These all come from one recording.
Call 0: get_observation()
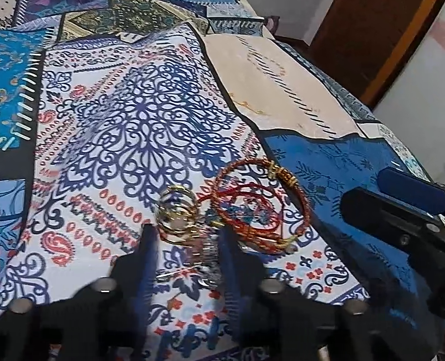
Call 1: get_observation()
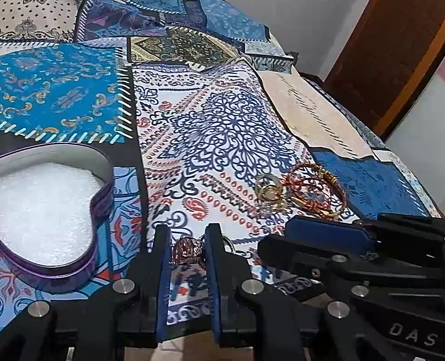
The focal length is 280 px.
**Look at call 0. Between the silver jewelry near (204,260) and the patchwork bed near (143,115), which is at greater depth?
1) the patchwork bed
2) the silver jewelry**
1

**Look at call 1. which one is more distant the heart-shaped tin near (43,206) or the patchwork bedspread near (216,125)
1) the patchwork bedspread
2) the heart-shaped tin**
1

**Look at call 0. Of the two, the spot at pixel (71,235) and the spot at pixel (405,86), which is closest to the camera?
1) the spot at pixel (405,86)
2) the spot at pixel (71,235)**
2

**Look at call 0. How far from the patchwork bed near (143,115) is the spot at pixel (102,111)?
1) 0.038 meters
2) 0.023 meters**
1

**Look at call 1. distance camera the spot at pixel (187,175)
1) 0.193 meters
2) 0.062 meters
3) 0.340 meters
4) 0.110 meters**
1

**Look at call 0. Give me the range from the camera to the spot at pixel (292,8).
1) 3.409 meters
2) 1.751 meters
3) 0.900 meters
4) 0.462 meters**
2

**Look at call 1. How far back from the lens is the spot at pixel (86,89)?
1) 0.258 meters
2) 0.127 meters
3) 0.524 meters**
1

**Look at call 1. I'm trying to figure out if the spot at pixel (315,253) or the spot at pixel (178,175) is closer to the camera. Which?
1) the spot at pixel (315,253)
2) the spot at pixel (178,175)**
1

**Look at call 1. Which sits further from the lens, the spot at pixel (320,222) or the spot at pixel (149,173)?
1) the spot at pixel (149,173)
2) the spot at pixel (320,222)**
1

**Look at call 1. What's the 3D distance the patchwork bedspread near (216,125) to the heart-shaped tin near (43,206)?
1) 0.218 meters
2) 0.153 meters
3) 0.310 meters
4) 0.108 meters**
2

